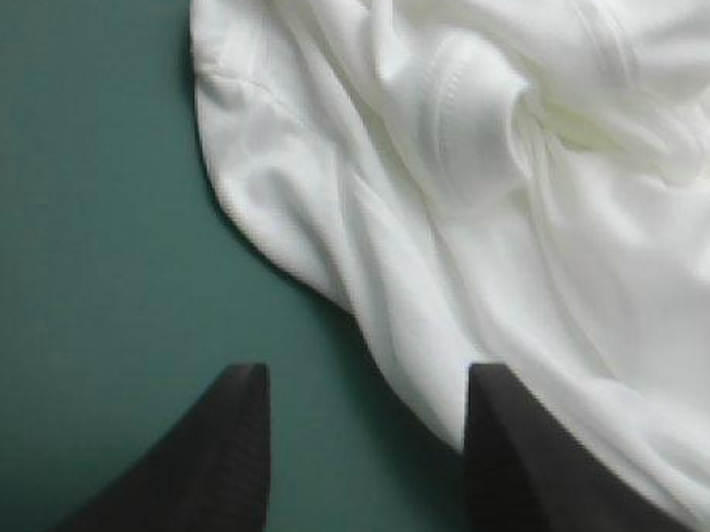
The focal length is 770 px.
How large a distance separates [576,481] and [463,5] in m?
0.159

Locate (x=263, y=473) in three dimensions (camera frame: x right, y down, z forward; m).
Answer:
(-0.013, 0.030, 0.114)

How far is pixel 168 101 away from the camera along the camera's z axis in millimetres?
238

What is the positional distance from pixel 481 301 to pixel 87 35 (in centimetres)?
14.5

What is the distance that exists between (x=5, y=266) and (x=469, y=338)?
129 mm

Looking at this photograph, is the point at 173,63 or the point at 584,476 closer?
the point at 584,476

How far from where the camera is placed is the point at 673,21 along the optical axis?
8.10 inches

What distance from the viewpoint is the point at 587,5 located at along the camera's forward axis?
0.655 ft

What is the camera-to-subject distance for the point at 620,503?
80 millimetres

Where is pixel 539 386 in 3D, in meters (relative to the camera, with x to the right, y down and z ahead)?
(0.052, 0.034, 0.219)

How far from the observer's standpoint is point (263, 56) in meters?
0.239

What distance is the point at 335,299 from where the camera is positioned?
23.3 cm

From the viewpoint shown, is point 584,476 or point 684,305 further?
point 684,305

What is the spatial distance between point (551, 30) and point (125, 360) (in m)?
0.145

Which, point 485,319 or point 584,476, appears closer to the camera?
point 584,476

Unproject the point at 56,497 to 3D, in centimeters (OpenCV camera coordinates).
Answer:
(-7.4, 5.7, 19.8)

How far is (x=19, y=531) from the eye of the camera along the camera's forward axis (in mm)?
193

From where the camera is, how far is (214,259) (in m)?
0.229

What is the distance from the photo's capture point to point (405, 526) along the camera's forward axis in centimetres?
22.6

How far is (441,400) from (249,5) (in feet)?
0.446

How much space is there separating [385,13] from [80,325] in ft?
0.404
